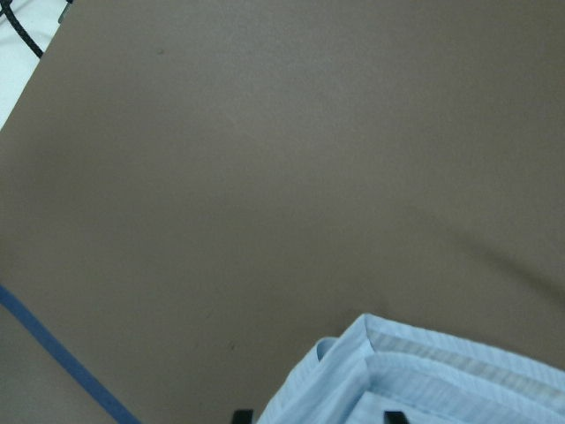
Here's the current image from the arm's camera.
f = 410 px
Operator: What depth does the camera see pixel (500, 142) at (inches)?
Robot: 7.4 in
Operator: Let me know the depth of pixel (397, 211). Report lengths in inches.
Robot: 7.9 in
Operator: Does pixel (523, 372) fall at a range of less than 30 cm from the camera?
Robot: yes
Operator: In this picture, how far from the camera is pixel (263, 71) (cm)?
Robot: 22.6 cm
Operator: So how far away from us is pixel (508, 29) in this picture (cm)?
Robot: 18.9 cm
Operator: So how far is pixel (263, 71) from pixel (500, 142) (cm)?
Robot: 12.6 cm
